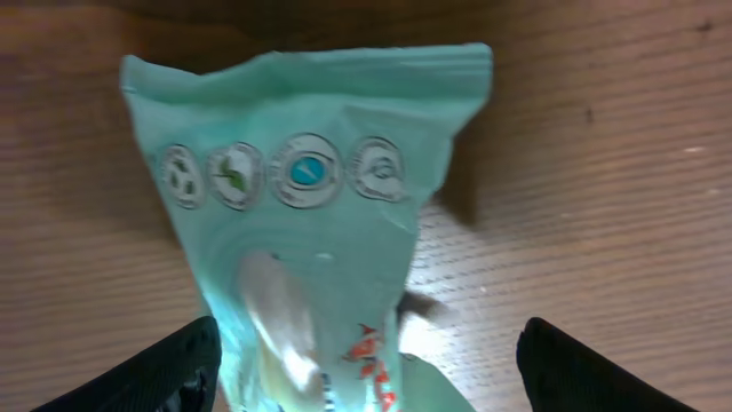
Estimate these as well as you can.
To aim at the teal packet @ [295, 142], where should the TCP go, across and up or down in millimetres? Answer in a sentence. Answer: Along its own axes, the gripper should go toward the teal packet @ [295, 142] by 12 millimetres to the left and 53 millimetres up.
